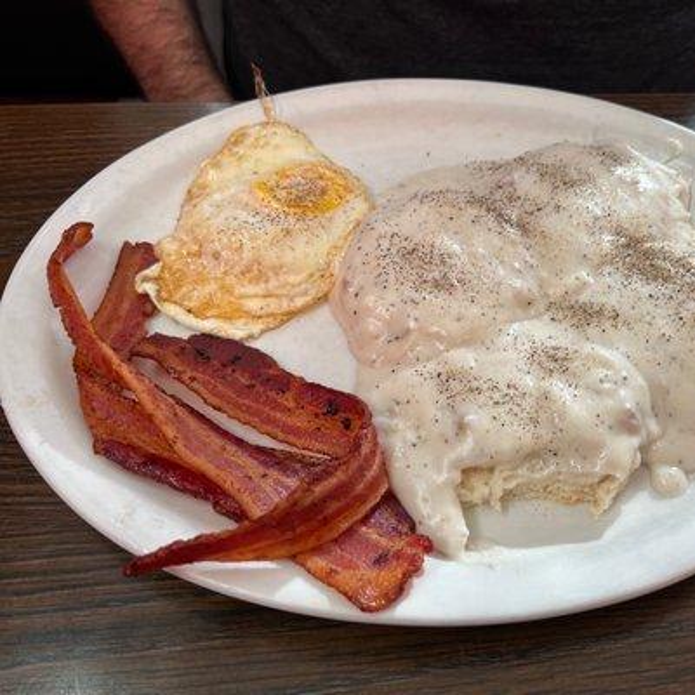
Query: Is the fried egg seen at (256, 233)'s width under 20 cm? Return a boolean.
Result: true
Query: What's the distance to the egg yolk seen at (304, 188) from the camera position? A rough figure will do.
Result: 61 cm
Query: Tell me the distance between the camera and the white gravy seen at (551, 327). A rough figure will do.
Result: 55 cm
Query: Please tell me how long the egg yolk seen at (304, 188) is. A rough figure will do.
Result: 4 cm
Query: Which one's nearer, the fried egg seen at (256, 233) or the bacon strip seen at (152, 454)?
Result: the bacon strip
